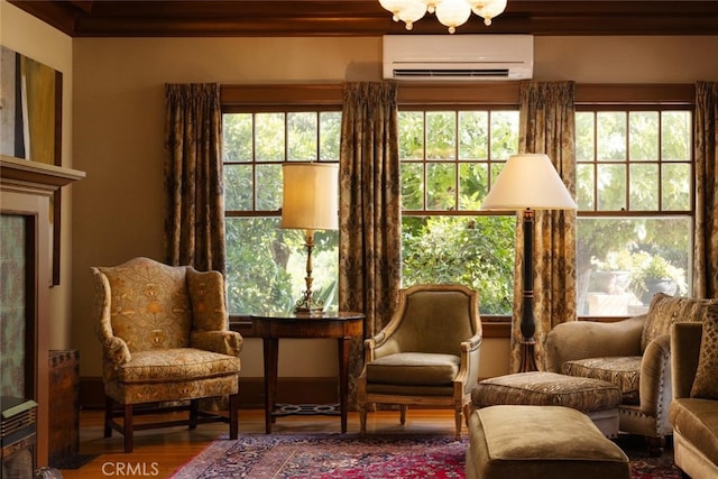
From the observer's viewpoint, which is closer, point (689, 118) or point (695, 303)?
point (695, 303)

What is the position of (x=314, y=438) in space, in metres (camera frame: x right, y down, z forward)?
(-0.27, 1.22, 5.82)

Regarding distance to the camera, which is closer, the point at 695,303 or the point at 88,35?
the point at 695,303

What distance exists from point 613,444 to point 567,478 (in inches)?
10.9

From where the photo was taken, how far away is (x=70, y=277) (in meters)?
7.03

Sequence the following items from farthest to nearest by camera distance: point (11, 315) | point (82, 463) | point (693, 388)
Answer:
point (82, 463), point (693, 388), point (11, 315)

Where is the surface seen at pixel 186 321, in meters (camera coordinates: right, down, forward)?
(-1.12, 0.53, 6.16)

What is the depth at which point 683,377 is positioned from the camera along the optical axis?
14.6 feet

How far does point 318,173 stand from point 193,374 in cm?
155

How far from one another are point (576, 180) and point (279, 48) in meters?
2.38

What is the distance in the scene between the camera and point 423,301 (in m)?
6.32

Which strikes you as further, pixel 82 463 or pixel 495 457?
pixel 82 463

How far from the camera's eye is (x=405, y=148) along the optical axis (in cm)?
704

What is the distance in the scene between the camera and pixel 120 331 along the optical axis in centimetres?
586

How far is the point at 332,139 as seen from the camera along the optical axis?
23.1 feet

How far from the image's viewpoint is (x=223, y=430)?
242 inches

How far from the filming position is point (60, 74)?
6.76 m

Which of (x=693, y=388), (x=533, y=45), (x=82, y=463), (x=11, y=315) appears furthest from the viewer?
(x=533, y=45)

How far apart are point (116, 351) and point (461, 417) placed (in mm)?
2061

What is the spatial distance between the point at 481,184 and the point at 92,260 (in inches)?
116

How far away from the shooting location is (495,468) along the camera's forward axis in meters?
3.54

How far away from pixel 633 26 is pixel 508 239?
1.79 metres

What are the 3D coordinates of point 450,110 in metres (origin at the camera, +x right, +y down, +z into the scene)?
(0.68, -0.96, 7.00)
